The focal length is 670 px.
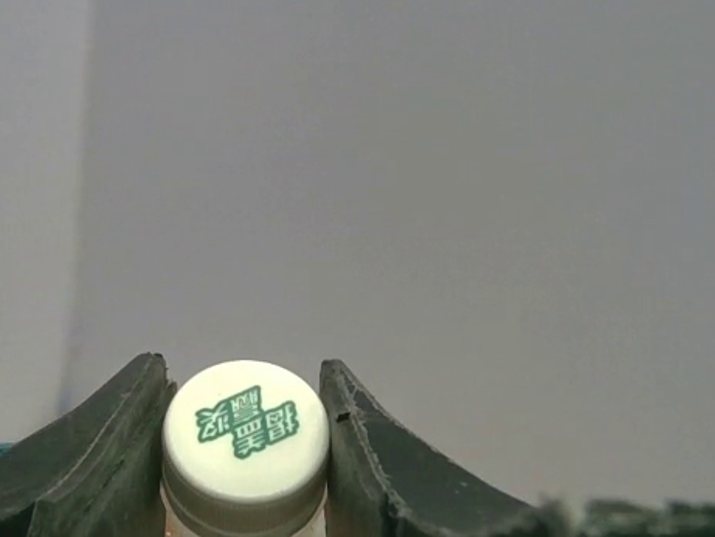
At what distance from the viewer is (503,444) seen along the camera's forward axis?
2.613 feet

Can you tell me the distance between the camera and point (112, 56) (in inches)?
25.28

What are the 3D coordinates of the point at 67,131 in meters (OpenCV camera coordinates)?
(-0.289, -0.137, 0.641)

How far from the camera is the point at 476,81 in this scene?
63.0 centimetres

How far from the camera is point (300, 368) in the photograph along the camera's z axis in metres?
0.778

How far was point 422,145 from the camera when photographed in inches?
25.91

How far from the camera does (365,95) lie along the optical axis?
64.2 cm

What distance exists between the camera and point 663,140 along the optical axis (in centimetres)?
63.9

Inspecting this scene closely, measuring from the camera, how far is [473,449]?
2.634 feet

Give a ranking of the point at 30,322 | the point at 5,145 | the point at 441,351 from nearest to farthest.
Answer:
the point at 5,145 → the point at 30,322 → the point at 441,351

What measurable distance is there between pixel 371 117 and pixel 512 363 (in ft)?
1.010

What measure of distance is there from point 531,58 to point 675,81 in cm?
12.2

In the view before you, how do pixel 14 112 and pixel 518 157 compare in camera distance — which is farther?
pixel 518 157

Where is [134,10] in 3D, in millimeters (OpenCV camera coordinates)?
(-212, -245, 622)

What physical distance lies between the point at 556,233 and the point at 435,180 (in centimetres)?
12.9

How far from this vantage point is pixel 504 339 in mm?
738

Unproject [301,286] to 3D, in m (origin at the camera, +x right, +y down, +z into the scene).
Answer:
(-0.063, 0.020, 0.732)

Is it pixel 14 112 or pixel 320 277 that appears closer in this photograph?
pixel 14 112

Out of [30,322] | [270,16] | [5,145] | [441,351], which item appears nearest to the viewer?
[5,145]

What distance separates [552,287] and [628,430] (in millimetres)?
197

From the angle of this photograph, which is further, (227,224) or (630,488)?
(630,488)

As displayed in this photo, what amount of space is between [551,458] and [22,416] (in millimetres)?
609

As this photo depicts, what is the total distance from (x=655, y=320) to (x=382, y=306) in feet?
0.893
